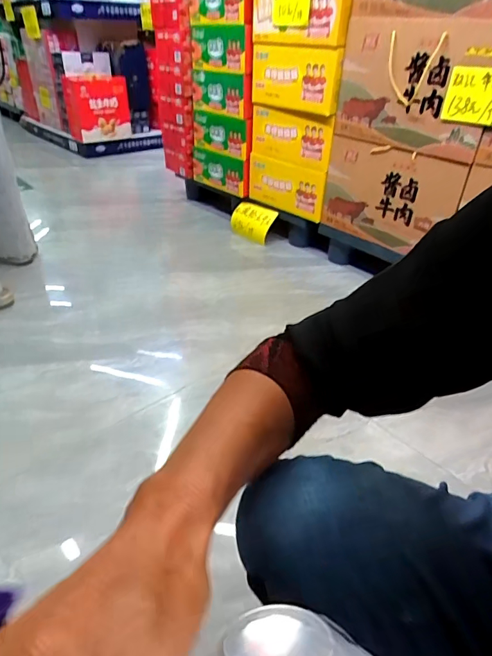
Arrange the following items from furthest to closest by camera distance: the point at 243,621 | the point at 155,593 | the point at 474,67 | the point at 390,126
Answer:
the point at 390,126 > the point at 474,67 > the point at 243,621 > the point at 155,593

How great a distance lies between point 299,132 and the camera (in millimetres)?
1337

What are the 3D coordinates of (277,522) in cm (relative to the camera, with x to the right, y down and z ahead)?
(2.1, 13.1, 28.5)

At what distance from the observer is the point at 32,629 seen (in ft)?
0.464

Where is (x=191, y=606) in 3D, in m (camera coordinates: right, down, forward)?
(-0.021, 0.108, 0.165)

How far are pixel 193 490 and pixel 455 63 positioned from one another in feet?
3.731

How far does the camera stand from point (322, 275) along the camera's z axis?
4.521 feet

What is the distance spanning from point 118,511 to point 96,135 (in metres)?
2.470

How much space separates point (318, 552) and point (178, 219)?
5.368 feet

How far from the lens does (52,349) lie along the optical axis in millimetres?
1029

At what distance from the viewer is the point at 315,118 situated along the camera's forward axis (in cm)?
126.8

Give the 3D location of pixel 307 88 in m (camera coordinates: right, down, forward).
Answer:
(0.177, -0.691, 1.216)

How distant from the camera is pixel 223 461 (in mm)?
233

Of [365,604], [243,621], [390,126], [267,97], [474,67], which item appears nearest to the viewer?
[243,621]

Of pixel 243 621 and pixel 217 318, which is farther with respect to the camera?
pixel 217 318

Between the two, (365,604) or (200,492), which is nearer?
(200,492)

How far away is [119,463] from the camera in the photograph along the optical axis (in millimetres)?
773

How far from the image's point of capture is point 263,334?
111.5 centimetres

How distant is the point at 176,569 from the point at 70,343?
3.174 ft

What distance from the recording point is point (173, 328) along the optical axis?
1117 millimetres

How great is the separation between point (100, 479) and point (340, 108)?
45.44 inches

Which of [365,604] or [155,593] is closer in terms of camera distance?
[155,593]

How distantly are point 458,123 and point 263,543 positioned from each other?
3.509 feet
